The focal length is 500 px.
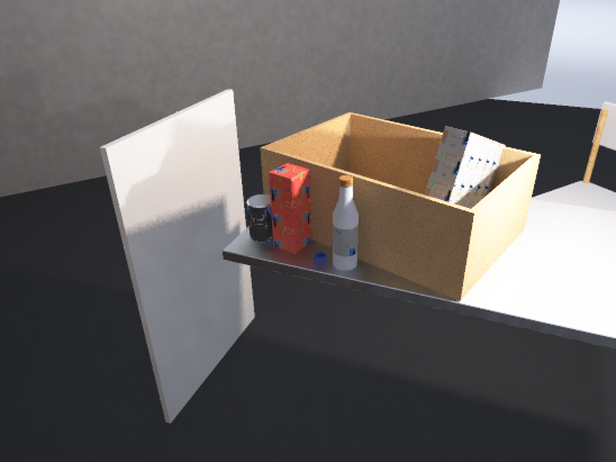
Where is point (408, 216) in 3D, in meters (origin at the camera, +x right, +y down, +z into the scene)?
(0.222, -0.032, 1.090)

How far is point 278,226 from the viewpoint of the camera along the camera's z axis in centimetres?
126.8

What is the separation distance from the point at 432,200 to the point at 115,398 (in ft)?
4.843

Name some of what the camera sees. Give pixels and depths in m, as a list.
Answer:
- bottle (345, 227): 1.143 m
- box (290, 207): 1.211 m
- can (260, 218): 1.284 m

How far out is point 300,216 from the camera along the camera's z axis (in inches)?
49.05

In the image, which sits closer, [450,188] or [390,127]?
[450,188]

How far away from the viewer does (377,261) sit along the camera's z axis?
1.207 meters

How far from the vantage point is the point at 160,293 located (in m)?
1.596

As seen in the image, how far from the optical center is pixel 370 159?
1.585 m

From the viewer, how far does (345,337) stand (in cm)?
214.3

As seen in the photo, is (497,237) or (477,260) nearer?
(477,260)

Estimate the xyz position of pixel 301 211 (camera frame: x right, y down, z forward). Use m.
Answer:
(-0.015, -0.048, 1.244)

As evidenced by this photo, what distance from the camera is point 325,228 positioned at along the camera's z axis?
4.204ft

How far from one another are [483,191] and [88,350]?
1723 millimetres

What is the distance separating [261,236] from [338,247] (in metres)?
0.238

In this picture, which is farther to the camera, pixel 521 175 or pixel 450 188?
pixel 521 175

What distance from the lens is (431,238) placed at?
3.524 feet

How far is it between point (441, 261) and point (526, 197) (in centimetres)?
36.0
